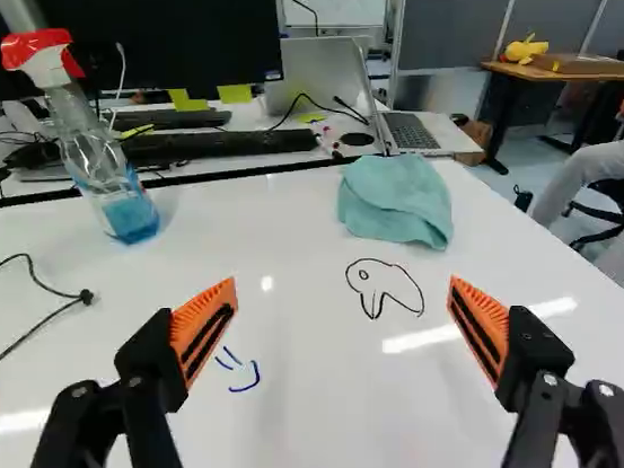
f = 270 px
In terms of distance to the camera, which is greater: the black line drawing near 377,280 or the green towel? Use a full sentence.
Looking at the black line drawing near 377,280 and the green towel, the one further back is the green towel.
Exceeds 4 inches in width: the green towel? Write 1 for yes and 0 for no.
1
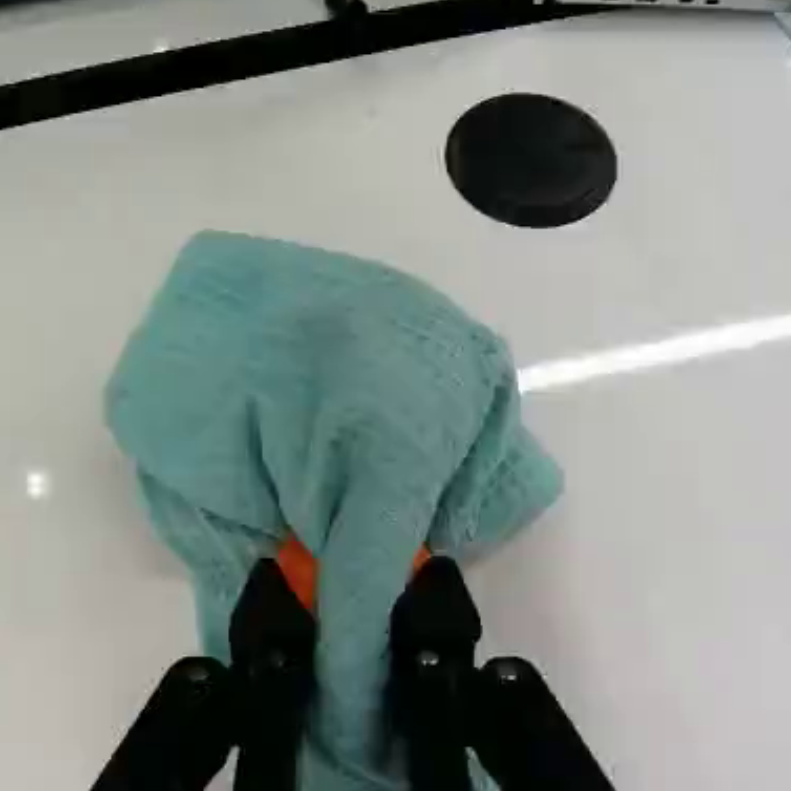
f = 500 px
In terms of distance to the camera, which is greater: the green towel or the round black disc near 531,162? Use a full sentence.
Looking at the green towel and the round black disc near 531,162, the one further back is the round black disc.
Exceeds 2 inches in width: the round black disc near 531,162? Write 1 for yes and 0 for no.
1
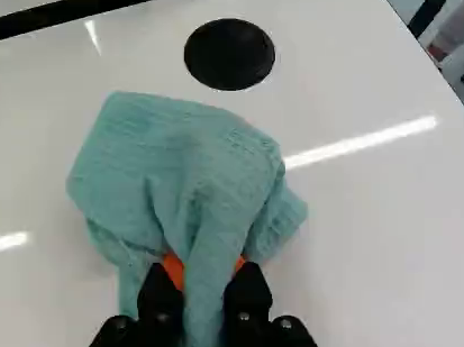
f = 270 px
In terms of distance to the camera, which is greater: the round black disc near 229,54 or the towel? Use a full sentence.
Looking at the round black disc near 229,54 and the towel, the one further back is the round black disc.
